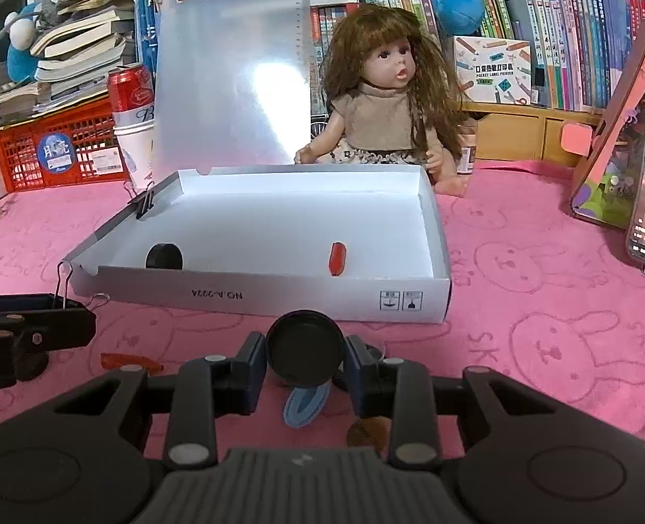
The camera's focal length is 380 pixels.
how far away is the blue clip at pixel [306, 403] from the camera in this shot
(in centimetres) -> 19 cm
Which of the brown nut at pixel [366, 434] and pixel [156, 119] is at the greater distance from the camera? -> pixel [156, 119]
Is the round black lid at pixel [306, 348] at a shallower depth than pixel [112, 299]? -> yes
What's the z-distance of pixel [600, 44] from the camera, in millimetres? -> 424 mm
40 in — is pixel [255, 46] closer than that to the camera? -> yes
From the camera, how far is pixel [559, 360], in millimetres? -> 206 mm
